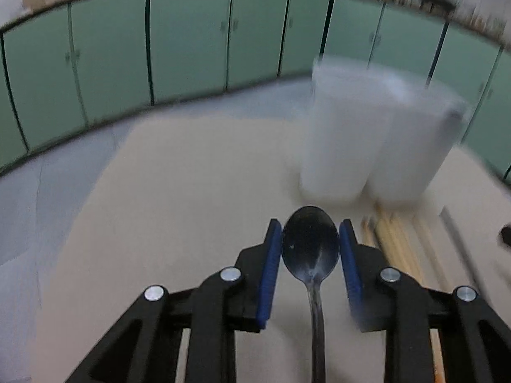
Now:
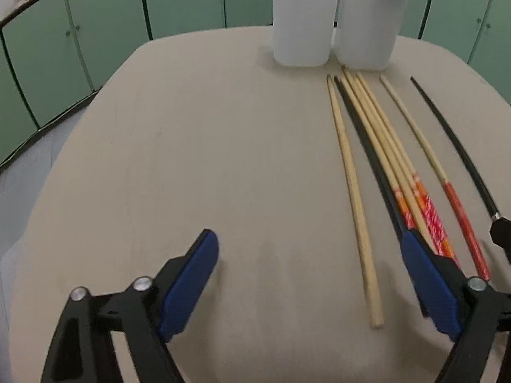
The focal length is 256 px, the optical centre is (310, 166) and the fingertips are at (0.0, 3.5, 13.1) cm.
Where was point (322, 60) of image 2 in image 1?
[355, 191]
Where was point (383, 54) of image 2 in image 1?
[418, 188]
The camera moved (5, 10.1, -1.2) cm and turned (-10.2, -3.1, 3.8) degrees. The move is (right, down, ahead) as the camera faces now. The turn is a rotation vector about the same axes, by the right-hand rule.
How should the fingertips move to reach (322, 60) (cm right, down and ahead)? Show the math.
Same point in image 1: (355, 191)
Lens distortion: too large to triangulate
Depth by eye ≈ 27.4 cm
Right of the camera ≈ 1.4 cm
Down from the camera ≈ -12.1 cm
From the fingertips = (right, down, depth) − fingertips = (1.4, -12.1, 27.4) − (0.0, 3.5, 13.1) = (1.4, -15.6, 14.3) cm
Would closing now pinch that exact spot? no
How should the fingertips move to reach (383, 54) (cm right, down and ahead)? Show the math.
Same point in image 1: (418, 188)
Lens distortion: too large to triangulate
Depth by eye ≈ 26.8 cm
Right of the camera ≈ 8.5 cm
Down from the camera ≈ -13.0 cm
From the fingertips = (right, down, depth) − fingertips = (8.5, -13.0, 26.8) − (0.0, 3.5, 13.1) = (8.5, -16.5, 13.7) cm
Would closing now pinch that exact spot? no
